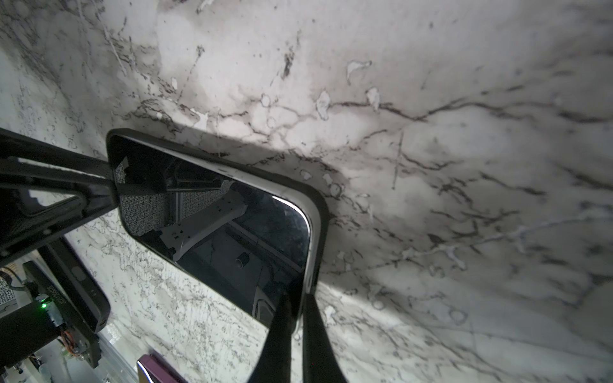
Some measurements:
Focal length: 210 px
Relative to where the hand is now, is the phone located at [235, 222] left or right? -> Left.
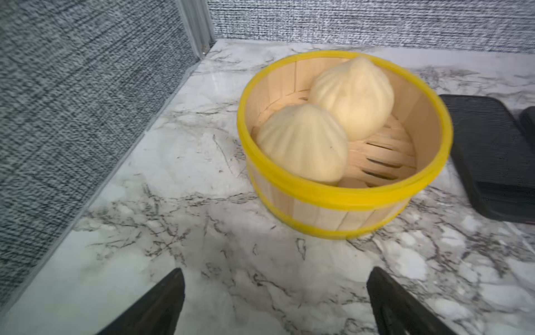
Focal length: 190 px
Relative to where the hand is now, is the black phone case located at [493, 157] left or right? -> Right.
